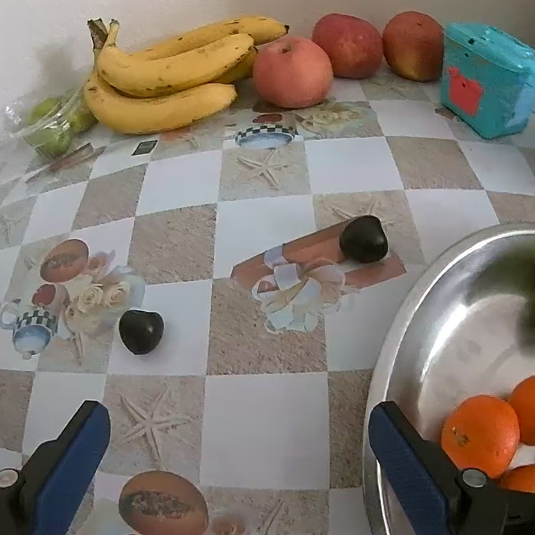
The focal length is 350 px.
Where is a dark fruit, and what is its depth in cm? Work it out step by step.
Pixel: (364, 244)
Endpoints: (354, 218), (370, 263)
Span in pixels = sqrt((370 - 354)^2 + (263 - 218)^2) = 48 px
Real span ≈ 2.7 cm
Distance = focal length * real span / span in pixels = 350 * 2.7 / 48 = 19.7 cm
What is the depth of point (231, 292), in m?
0.214
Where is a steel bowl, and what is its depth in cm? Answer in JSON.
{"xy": [467, 332], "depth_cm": 16.6}
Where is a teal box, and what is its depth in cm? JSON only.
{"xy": [492, 75], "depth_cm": 17.0}
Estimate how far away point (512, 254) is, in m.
0.157
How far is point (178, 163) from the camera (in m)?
0.276
